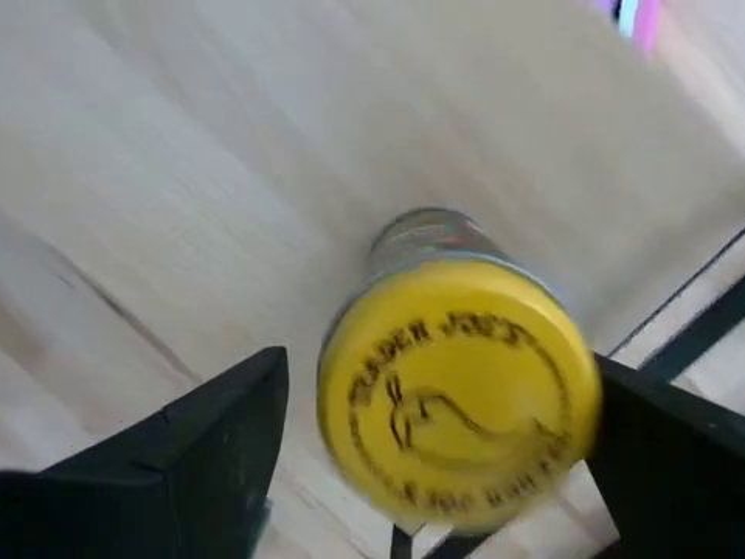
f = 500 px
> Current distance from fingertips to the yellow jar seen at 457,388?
Approximately 2.7 cm.
